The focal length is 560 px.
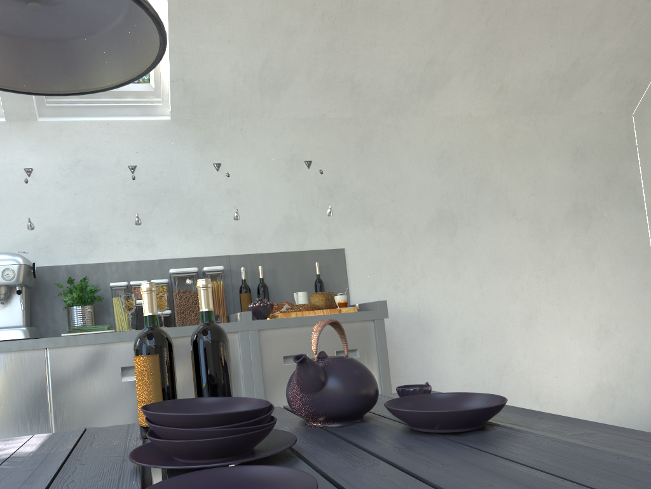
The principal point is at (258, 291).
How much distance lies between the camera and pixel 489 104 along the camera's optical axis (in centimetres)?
389

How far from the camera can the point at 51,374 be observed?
2737mm

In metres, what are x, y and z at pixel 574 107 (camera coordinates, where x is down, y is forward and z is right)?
(-1.34, 4.05, 2.33)

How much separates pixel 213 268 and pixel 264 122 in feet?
3.45

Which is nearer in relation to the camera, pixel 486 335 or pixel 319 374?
pixel 319 374

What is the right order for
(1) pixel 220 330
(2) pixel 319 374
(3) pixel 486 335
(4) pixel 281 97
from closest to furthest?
(2) pixel 319 374, (1) pixel 220 330, (4) pixel 281 97, (3) pixel 486 335

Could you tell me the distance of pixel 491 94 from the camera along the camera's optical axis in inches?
151

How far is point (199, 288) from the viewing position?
4.23ft

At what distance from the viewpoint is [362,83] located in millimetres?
3596

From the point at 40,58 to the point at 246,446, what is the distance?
840 millimetres

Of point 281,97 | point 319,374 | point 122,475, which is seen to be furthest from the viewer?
point 281,97

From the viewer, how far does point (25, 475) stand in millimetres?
981

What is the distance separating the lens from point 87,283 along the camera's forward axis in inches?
124

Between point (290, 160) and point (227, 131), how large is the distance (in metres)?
0.44

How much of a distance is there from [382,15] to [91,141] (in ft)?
6.28

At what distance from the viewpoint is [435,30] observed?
3453 mm

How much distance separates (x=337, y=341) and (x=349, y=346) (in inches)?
2.8

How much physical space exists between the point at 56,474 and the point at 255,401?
37 cm

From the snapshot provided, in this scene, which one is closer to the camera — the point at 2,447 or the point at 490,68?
the point at 2,447

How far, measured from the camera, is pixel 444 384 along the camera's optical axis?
373 cm

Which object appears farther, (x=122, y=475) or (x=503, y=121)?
(x=503, y=121)

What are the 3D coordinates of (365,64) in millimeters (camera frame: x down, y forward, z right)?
(-1435, 3515, 701)

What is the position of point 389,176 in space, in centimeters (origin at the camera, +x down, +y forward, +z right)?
(-78, 377, 91)
